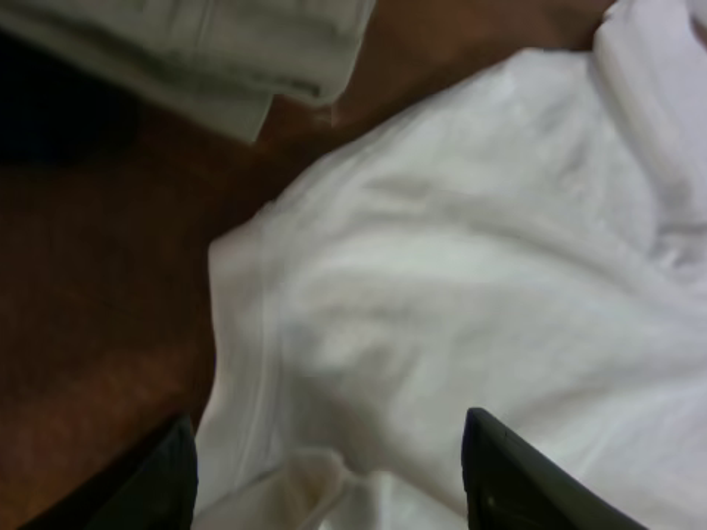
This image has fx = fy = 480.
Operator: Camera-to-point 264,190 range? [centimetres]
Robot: ~16.0 centimeters.
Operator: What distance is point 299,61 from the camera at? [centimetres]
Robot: ~12.1 centimeters.
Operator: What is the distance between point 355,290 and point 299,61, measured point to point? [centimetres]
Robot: ~7.2 centimeters.
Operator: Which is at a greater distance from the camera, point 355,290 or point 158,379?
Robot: Point 355,290.
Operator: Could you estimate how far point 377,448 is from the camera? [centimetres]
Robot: ~14.7 centimeters.
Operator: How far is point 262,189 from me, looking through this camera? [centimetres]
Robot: ~16.0 centimeters.
